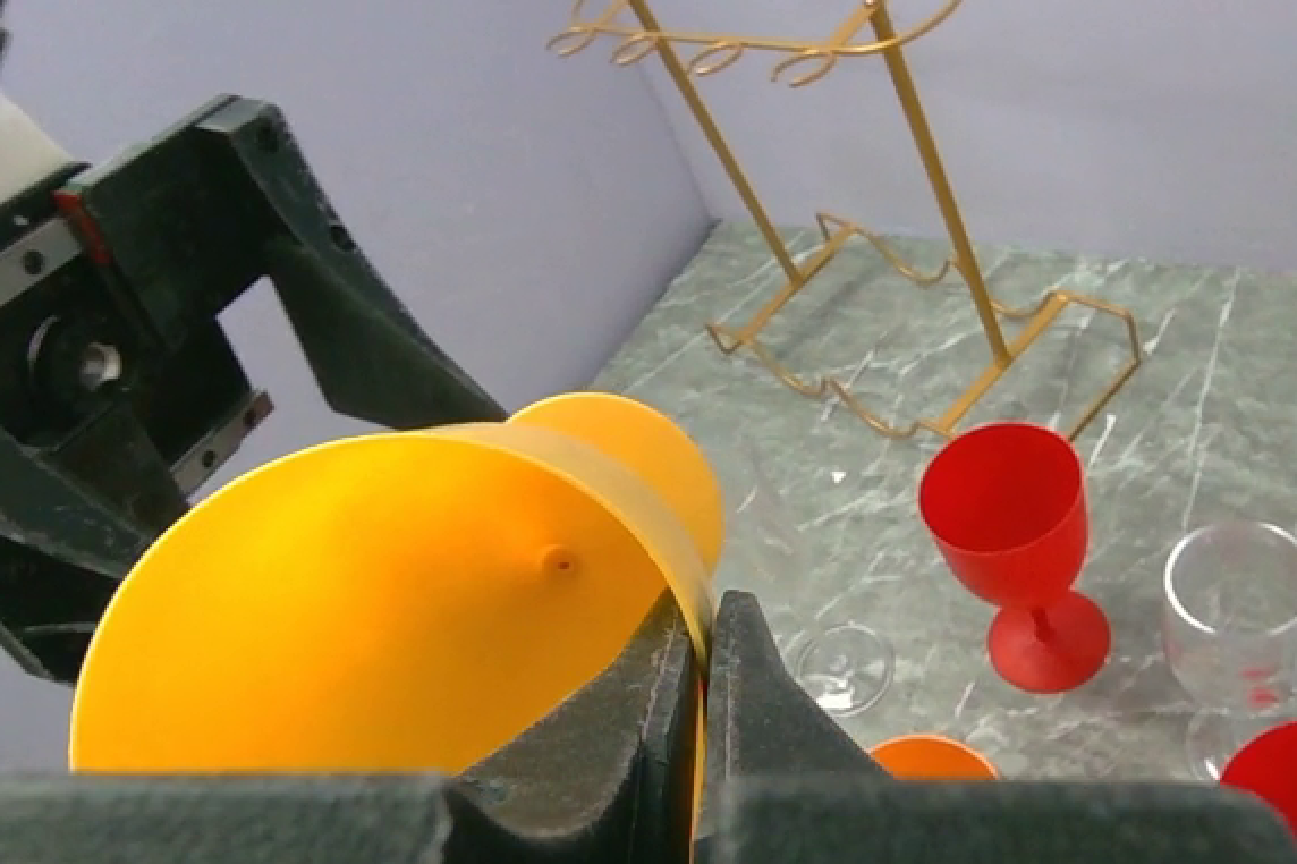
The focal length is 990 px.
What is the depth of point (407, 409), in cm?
31.4
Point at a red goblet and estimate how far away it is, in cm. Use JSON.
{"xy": [1001, 490], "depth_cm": 55.1}
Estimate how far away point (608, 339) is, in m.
1.033
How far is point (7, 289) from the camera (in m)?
0.233
